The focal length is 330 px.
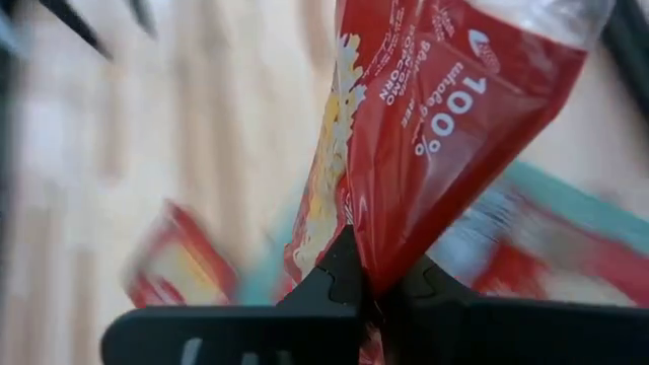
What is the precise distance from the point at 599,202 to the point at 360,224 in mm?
206

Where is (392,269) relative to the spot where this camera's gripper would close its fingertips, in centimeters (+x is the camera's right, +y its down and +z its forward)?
(0.3, 0.0, -3.7)

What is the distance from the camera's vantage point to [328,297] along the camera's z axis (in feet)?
0.203

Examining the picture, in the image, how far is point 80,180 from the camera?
0.416 metres

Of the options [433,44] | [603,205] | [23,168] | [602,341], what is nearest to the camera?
[602,341]

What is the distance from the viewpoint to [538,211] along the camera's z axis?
8.59 inches

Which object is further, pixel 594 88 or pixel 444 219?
pixel 594 88

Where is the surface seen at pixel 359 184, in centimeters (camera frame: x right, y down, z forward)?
(0.7, 0.0, 8.0)

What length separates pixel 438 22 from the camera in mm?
63

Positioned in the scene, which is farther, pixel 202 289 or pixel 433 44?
pixel 202 289

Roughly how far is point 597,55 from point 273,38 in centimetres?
27.4

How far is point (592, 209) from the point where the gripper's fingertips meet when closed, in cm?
18.4

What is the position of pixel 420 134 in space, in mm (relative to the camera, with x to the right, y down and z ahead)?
(18, -10, 64)

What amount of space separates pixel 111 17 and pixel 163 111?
0.242m

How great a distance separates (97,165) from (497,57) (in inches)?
18.74

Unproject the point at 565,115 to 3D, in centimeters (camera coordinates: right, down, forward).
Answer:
(16.1, -4.7, 22.4)

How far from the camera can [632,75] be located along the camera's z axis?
0.700 ft

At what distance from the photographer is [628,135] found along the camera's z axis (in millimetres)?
207

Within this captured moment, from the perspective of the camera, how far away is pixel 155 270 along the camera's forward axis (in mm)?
330

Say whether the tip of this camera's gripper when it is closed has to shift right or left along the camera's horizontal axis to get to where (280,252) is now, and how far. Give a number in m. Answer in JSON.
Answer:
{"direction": "left", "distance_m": 0.052}

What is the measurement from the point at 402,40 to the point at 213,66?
0.339 m

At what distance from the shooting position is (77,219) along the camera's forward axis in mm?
397

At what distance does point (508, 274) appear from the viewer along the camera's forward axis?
217mm

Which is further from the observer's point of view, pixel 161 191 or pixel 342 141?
pixel 161 191

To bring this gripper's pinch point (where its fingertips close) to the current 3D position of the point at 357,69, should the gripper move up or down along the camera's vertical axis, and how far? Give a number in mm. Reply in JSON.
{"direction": "up", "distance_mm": 50}

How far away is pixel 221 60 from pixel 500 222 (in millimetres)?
316

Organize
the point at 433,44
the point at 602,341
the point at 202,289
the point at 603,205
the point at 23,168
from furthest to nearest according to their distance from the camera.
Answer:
the point at 23,168
the point at 202,289
the point at 603,205
the point at 433,44
the point at 602,341
